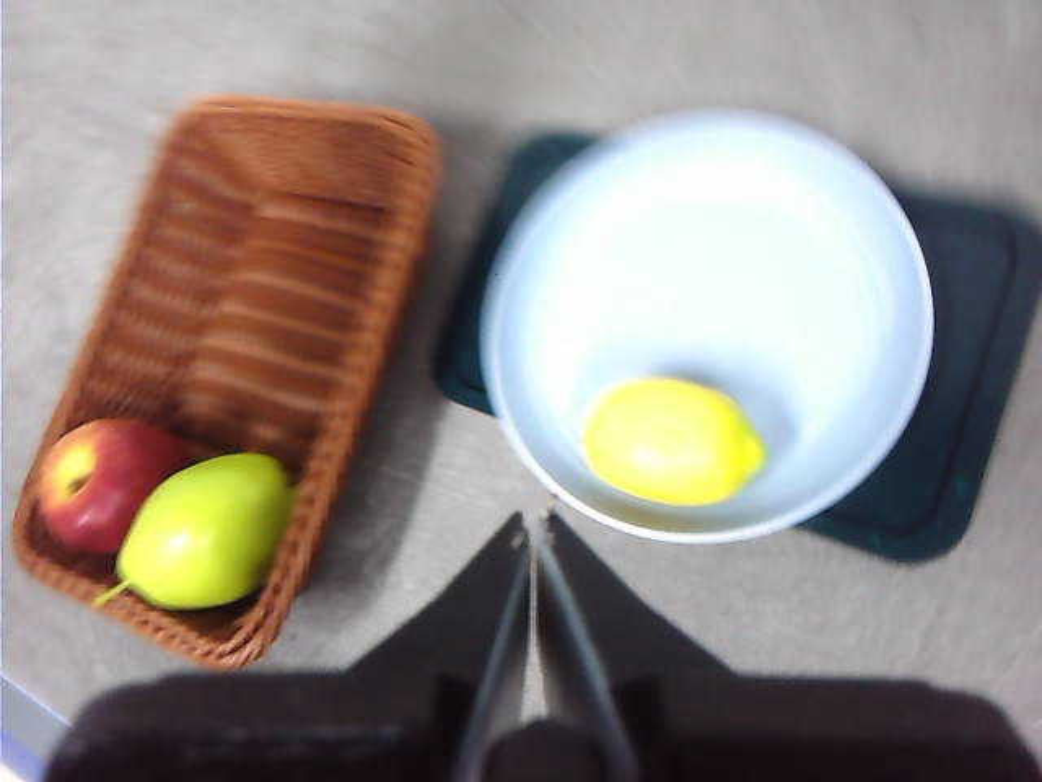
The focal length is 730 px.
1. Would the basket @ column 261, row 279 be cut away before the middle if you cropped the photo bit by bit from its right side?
no
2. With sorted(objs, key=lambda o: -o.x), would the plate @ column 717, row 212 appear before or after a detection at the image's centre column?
before
